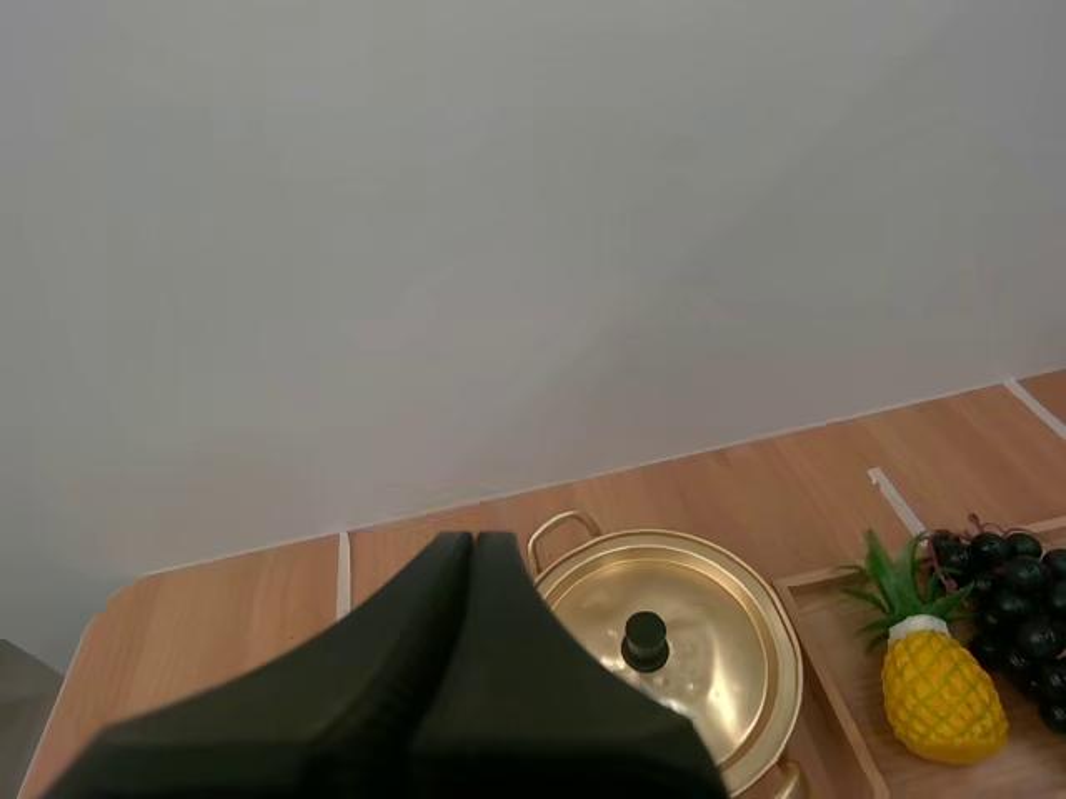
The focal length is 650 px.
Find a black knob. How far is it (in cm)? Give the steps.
Location: (645, 650)
Opposite edges: (645, 611), (645, 671)
Apparent span = 671 − 611 = 60 px
Physical span ≈ 3.3 cm
Depth = focal length × physical span / apparent span = 650 × 3.3 / 60 = 35.8 cm
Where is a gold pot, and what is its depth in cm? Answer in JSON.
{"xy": [668, 608], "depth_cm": 39.1}
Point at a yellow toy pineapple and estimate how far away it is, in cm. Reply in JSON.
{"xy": [945, 714], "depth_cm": 33.7}
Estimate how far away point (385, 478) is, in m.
0.533
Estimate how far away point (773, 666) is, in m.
0.360
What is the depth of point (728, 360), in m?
0.510
